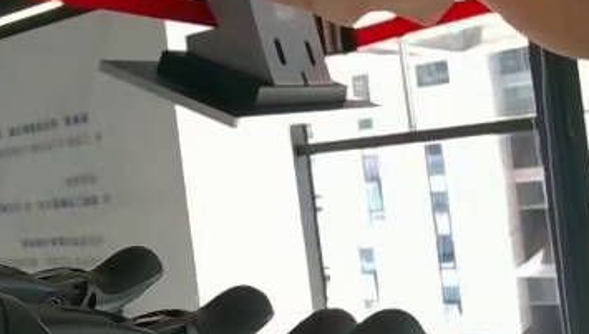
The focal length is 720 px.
The actual distance between pixel (161,185) and pixel (189,246) is close to 32 cm.
The actual distance between pixel (584,225) and pixel (568,157) is close to 32 cm.
The actual distance between pixel (37,152) and pixel (345,205) is close to 173 cm.
From the lens, pixel (189,246) is about 323 cm away.
Pixel (568,157) sits 342 cm from the camera.
In this image, the depth of pixel (161,185) is roughly 328 cm.
